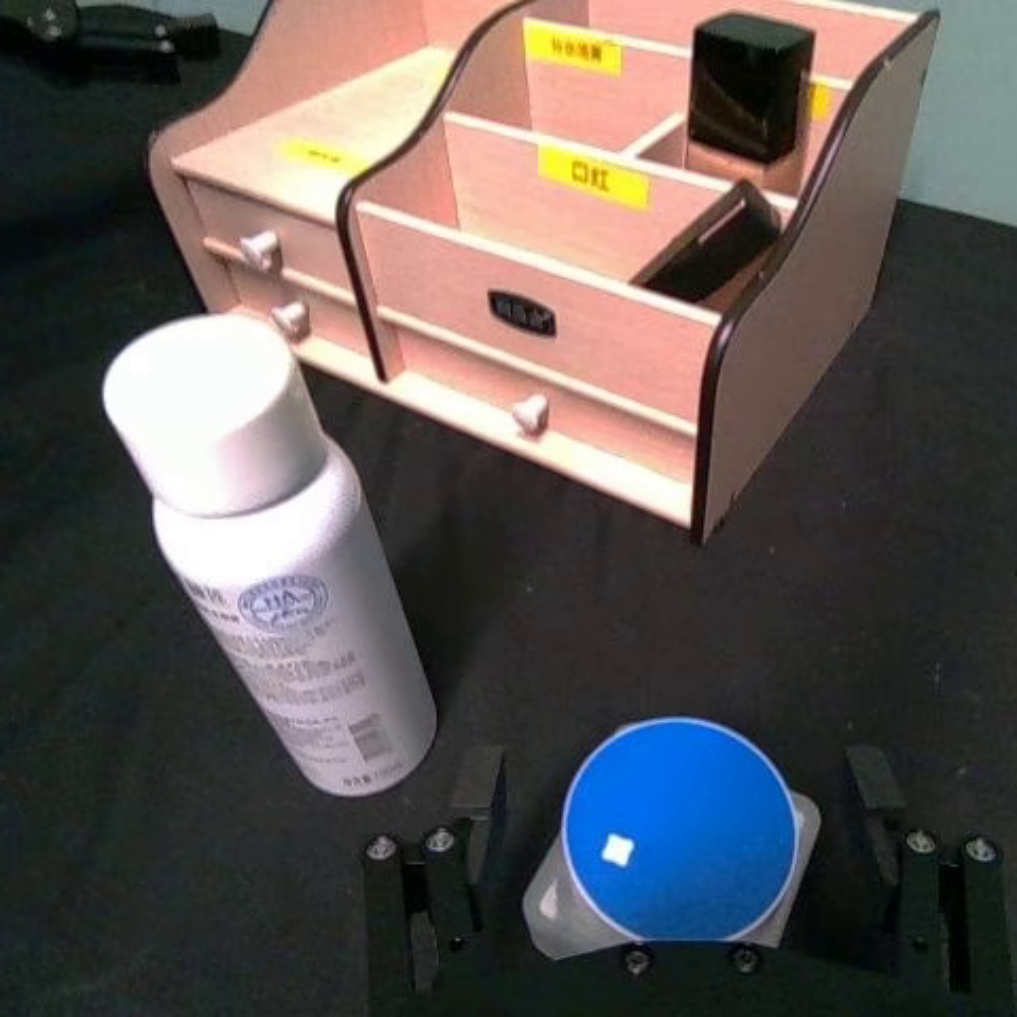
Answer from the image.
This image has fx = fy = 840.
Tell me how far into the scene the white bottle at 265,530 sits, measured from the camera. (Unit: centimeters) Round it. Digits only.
17
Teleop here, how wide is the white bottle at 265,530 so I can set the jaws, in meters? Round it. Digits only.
0.04
